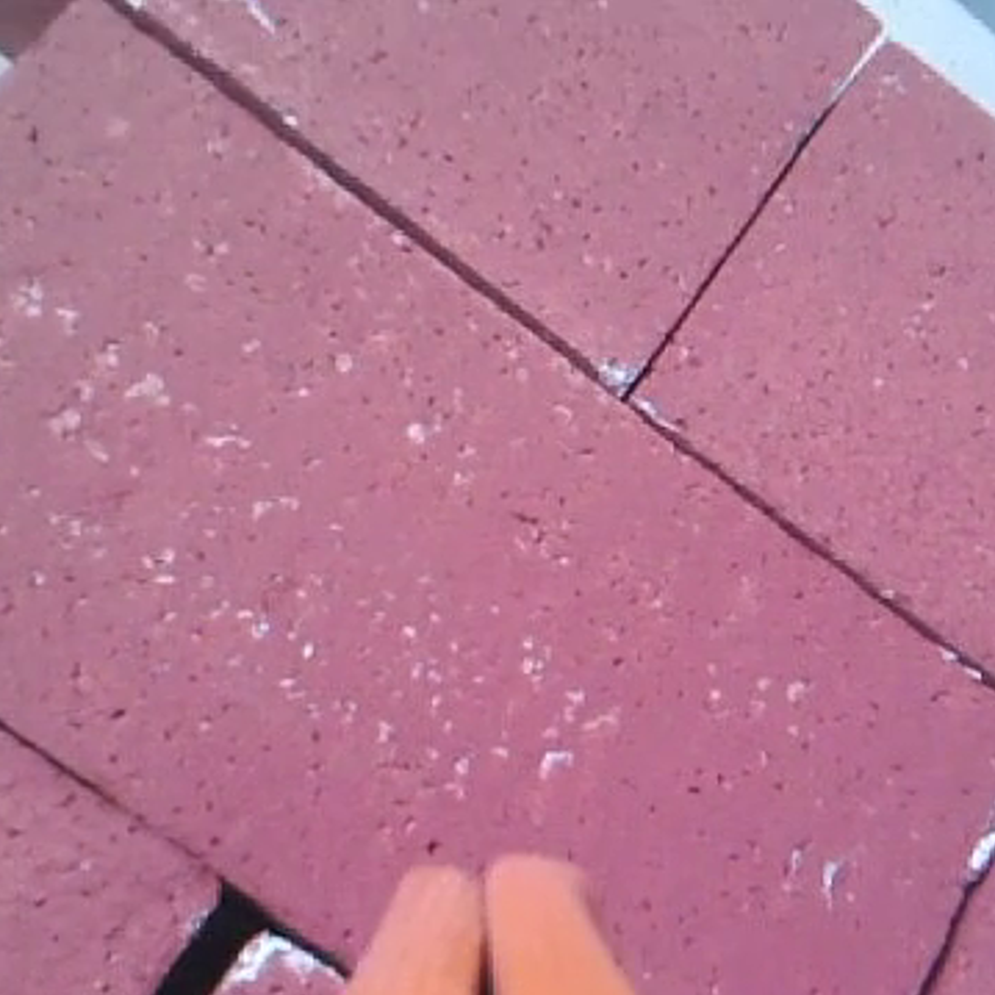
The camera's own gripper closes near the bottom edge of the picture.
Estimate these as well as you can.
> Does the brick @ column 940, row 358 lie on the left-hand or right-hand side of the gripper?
right
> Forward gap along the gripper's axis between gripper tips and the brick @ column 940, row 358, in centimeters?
19.0 centimeters
